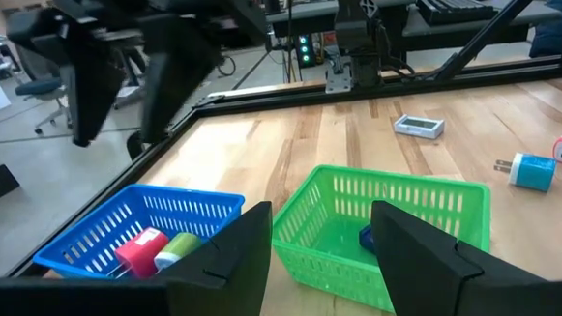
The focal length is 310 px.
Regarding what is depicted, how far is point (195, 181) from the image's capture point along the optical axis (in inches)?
17.69

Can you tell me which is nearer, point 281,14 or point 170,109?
point 170,109

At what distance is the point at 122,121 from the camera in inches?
144.97

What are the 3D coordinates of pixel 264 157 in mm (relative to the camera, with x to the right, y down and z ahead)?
(-24, -1, 475)

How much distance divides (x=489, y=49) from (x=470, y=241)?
0.727 m

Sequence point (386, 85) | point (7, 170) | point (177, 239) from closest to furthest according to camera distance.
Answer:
point (177, 239) → point (386, 85) → point (7, 170)

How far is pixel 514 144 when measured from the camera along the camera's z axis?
0.378 metres

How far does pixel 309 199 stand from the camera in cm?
29.4

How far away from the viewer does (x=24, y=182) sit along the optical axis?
2.693 m

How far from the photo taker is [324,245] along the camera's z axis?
292 mm

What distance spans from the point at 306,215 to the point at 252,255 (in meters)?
0.217

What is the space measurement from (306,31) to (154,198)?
2.551 feet

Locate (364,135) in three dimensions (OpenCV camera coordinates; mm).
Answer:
(128, -34, 476)

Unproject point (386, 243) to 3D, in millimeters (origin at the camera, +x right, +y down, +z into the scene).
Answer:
(31, 25, 91)

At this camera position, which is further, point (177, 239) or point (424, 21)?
point (424, 21)

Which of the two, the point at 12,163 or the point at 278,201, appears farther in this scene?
the point at 12,163

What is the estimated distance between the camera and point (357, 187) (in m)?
0.301

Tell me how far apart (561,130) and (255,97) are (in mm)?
530

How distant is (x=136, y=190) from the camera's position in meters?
0.341

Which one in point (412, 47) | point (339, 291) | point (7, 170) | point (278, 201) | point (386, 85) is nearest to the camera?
point (339, 291)

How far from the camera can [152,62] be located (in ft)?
0.645

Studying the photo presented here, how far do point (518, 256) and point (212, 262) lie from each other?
277mm

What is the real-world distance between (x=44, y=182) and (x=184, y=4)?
10.118 feet
